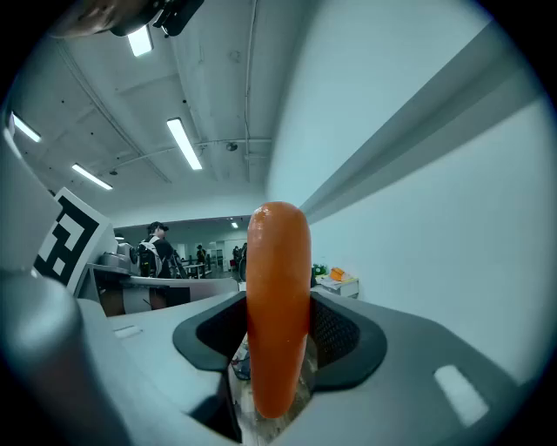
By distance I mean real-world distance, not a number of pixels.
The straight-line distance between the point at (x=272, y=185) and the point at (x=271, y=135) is 3.1 feet.
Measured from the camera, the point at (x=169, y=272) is 4.3 feet away.
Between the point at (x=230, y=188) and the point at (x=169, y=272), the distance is 9.0 feet.
